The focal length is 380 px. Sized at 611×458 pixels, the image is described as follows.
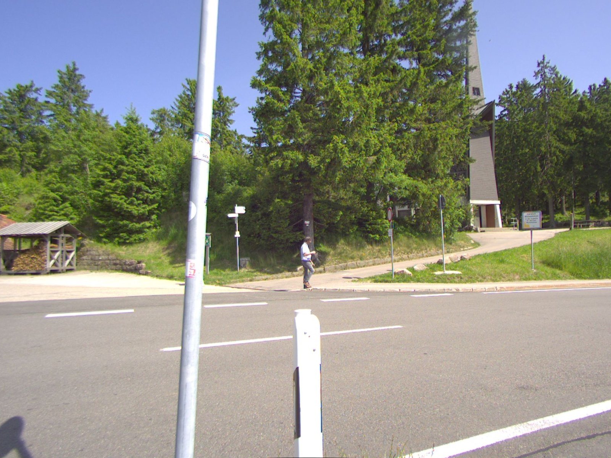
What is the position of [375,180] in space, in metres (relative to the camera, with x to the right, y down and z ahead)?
(4.33, -2.87, 23.06)

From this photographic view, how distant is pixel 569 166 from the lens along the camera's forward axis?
5991 cm

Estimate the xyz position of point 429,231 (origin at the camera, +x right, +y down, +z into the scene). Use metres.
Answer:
(8.30, 0.13, 24.94)

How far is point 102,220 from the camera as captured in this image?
77.3 feet

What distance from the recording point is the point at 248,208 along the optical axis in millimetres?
23809

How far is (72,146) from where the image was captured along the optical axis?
26.5 meters

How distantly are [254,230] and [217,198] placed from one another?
440 centimetres

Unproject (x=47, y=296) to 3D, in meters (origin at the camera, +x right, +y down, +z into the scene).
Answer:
(-6.86, 1.73, 10.09)

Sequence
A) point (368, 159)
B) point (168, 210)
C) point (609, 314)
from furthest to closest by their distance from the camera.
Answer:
point (168, 210) → point (368, 159) → point (609, 314)

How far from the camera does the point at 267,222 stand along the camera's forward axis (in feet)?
75.1

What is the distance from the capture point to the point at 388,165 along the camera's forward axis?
22176 millimetres

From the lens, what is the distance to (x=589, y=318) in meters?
7.18

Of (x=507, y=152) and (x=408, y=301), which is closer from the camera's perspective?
(x=408, y=301)

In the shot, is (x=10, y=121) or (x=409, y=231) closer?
(x=409, y=231)

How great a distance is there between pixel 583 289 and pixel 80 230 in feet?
83.7

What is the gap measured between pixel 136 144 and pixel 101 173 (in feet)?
9.31

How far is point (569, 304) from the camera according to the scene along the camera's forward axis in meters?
8.94

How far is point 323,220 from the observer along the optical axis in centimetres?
2284

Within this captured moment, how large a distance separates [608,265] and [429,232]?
9.57m

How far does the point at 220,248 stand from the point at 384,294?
1297 cm

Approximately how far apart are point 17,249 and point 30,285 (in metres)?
10.4

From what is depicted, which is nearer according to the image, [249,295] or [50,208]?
[249,295]

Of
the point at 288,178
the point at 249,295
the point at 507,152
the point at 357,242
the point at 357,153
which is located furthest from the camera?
the point at 507,152
